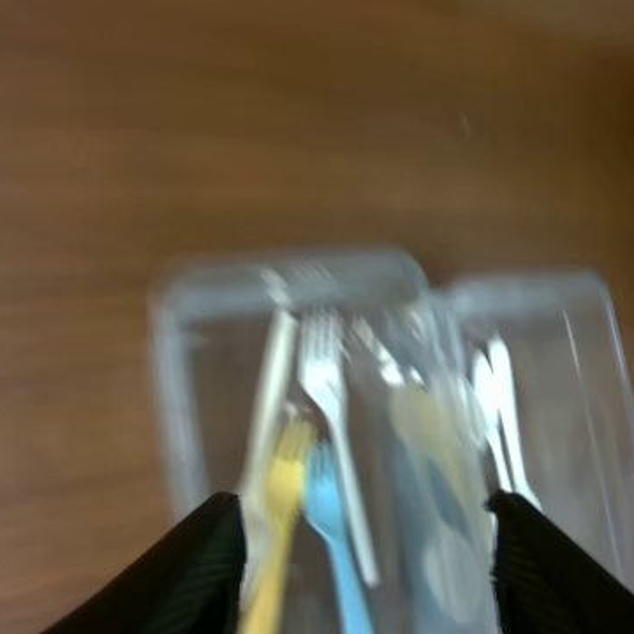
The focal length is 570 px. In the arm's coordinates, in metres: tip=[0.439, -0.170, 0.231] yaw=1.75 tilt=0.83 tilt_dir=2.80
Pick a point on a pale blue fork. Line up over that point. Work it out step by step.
Pale blue fork: at (326, 516)
Spot straight below the gripper: (151, 474)
Gap right in the picture ≈ 0.102 m
Gap up in the picture ≈ -0.025 m
Picture right, in the arm's axes = (cos(yaw), sin(yaw)) = (cos(1.75), sin(1.75)) = (-0.178, 0.984)
Picture up, in the arm's axes = (-sin(yaw), cos(yaw)) = (-0.984, -0.178)
Move = gap right × picture right + gap up × picture up = 0.102 × (-0.178, 0.984) + (-0.025) × (-0.984, -0.178) = (0.006, 0.105) m
New position = tip + move = (0.439, -0.170) + (0.006, 0.105) = (0.445, -0.065) m
Length of the move = √(0.006² + 0.105²) = 0.105 m
Lined up to begin with (within 0.02 m)? 0.105 ≥ 0.02, so no
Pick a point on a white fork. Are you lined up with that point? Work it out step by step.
White fork: at (323, 324)
Spot straight below the gripper: (151, 474)
Gap right in the picture ≈ 0.095 m
Gap up in the picture ≈ 0.094 m
Picture right, in the arm's axes = (cos(yaw), sin(yaw)) = (cos(1.75), sin(1.75)) = (-0.178, 0.984)
Picture up, in the arm's axes = (-sin(yaw), cos(yaw)) = (-0.984, -0.178)
Move = gap right × picture right + gap up × picture up = 0.095 × (-0.178, 0.984) + 0.094 × (-0.984, -0.178) = (-0.109, 0.077) m
New position = tip + move = (0.439, -0.170) + (-0.109, 0.077) = (0.330, -0.093) m
Length of the move = √((-0.109)² + 0.077²) = 0.133 m
Lined up (within 0.02 m)? 0.133 ≥ 0.02, so no
